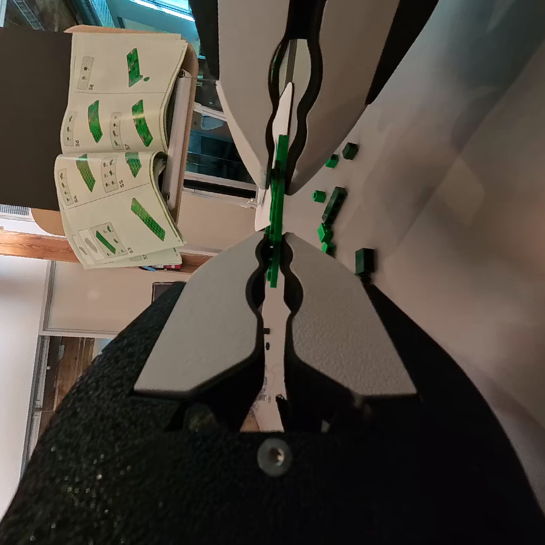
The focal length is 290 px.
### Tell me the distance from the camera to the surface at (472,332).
121mm

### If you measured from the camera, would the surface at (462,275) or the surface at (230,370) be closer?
the surface at (230,370)

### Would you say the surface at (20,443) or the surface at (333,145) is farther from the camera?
the surface at (20,443)

